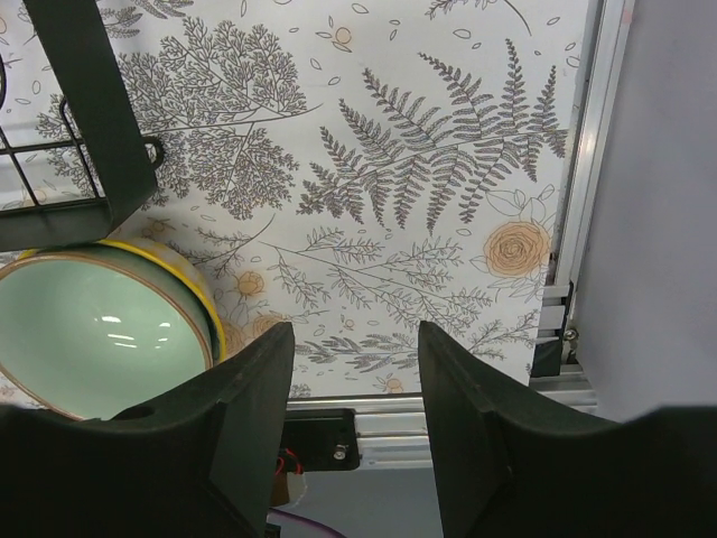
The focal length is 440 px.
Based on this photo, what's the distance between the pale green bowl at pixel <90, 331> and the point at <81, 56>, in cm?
~15.8 cm.
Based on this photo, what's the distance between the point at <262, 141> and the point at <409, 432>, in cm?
~26.1 cm.
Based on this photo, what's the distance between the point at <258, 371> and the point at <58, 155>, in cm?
~23.2 cm.
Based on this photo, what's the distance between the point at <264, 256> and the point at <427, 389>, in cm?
~17.9 cm.
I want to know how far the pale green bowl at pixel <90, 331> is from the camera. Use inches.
~10.4 in.
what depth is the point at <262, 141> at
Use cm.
~24.5 cm.
